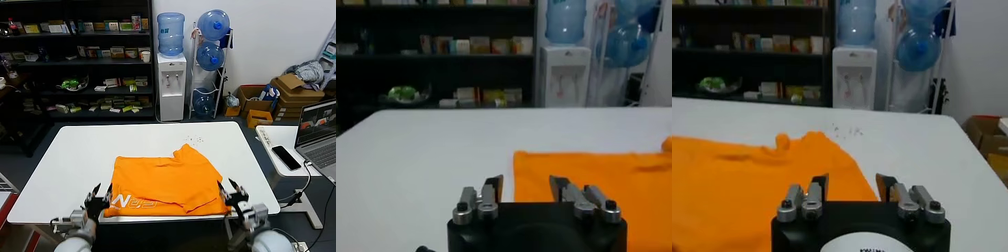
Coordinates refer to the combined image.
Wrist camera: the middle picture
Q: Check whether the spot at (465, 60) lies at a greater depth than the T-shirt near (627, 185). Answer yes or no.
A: Yes
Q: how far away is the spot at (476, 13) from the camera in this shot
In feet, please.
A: 5.6
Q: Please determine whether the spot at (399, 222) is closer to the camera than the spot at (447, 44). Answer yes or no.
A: Yes
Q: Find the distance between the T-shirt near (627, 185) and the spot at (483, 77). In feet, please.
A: 5.3
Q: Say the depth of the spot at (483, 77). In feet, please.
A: 6.1
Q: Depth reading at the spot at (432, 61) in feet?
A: 6.0
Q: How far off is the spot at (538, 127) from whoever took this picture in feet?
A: 1.9
